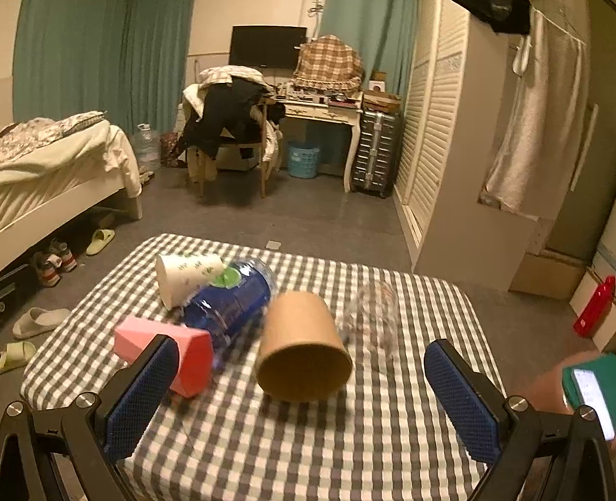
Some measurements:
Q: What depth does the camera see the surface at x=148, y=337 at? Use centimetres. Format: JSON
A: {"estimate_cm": 24.4}
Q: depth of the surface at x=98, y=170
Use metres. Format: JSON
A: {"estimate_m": 1.192}
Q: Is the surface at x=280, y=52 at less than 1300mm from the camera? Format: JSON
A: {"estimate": false}
